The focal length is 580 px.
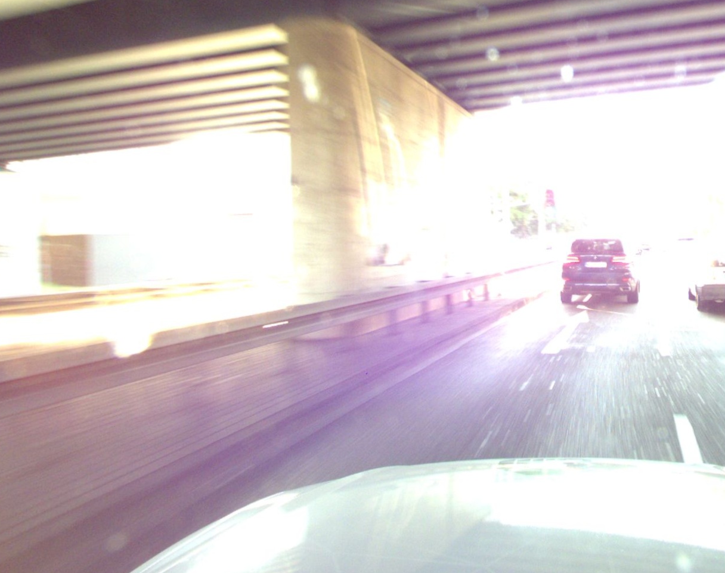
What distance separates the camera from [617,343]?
8.12 m

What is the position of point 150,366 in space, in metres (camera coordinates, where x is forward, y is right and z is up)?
(4.80, -1.39, -0.54)

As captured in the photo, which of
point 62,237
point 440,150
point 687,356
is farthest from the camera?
point 62,237

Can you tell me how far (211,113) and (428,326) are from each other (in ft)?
33.3

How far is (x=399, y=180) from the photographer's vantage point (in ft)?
34.8

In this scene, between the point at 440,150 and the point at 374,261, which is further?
the point at 440,150

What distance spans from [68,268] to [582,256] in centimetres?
2602

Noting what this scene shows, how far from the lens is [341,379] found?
6332 millimetres

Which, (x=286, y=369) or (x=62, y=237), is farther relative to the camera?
(x=62, y=237)

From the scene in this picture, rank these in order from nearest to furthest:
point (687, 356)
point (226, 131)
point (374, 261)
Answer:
point (687, 356) < point (374, 261) < point (226, 131)

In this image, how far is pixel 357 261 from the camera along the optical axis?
30.6ft

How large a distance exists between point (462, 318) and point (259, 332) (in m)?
5.55

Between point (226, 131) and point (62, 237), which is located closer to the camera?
point (226, 131)

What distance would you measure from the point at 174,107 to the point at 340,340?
33.7ft

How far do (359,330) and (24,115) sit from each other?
1310 cm

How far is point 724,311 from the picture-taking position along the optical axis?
10813 mm

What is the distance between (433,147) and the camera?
12.2 m

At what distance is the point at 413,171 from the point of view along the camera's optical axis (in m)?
11.3

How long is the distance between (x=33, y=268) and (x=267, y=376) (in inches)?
961

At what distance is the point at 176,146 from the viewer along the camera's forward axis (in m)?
22.2

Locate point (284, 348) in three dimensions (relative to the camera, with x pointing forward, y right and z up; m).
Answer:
(8.43, -0.91, -0.80)

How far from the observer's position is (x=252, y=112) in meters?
17.0

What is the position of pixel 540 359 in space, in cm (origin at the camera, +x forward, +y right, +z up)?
(739, 234, -97)
